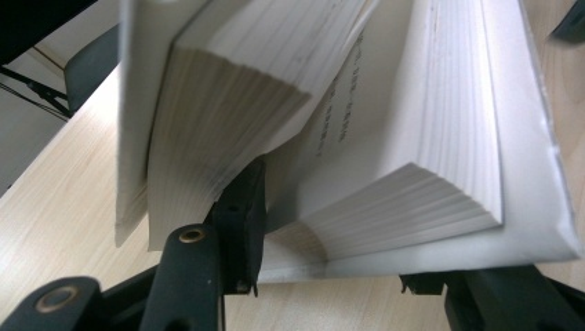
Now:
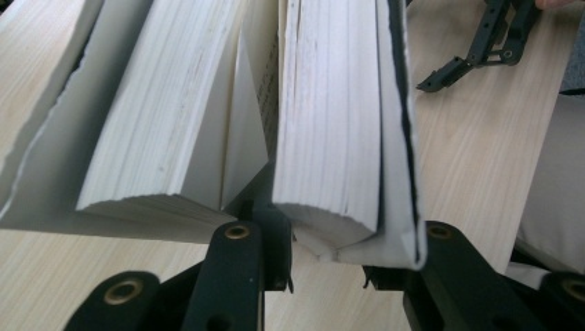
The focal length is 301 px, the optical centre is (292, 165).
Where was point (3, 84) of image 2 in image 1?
[69, 161]
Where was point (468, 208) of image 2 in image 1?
out of view
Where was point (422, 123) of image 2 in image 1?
hidden
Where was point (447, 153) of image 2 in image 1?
[571, 178]
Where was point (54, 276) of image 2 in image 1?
out of view
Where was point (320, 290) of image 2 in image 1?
out of view
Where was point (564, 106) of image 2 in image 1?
out of view
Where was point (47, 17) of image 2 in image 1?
[112, 100]
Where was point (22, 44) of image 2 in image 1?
[90, 126]
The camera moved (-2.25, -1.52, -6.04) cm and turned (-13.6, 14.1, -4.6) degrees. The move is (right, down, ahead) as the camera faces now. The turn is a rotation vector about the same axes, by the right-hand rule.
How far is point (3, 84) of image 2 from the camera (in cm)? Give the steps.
Same point in image 1: (69, 161)
Lens distortion: small
Corrected for the turn = (69, 161) rotated by (13.6, -14.1, 4.6) degrees = (-86, 48)
Shift in x = -86 - 3 = -89 px
Pixels from centre = -86 - 292 = -378 px
Depth = (focal length * move right - pixels from centre * move ahead) / shift = (301 * (-2.25) - (-378) * (-6.04)) / (-89) = (-677.25 - 2283.12) / (-89) = -2960.37 / (-89) = 33.3 cm
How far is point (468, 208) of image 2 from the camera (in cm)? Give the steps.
Same point in image 1: out of view, so can't triangulate
Depth: about 24.1 cm
